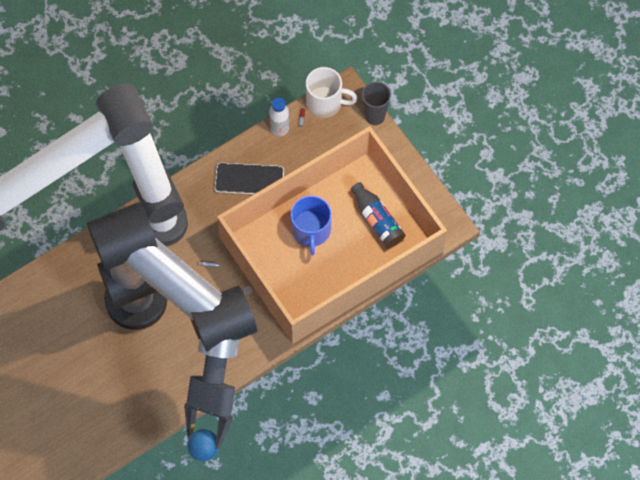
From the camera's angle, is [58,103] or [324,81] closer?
[324,81]

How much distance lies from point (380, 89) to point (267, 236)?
1.380 ft

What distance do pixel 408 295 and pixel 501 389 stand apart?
35.1 centimetres

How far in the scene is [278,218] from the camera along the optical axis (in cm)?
428.2

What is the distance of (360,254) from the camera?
424.9cm

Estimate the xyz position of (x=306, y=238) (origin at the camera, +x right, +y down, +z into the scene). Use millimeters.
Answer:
(-30, -3, 4214)

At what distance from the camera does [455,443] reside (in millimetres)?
4886

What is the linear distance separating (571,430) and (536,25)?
1.180 m

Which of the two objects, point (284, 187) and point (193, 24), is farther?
point (193, 24)

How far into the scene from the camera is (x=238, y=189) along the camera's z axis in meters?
4.303

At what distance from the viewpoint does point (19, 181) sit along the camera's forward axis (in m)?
3.782

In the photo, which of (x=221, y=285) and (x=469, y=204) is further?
(x=469, y=204)

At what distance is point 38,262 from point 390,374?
1.119 meters

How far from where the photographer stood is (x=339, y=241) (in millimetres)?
4261

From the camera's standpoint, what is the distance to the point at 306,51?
5319 mm

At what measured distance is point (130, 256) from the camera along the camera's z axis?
3.791m

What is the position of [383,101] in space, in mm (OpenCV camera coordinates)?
(144, -315, 4347)
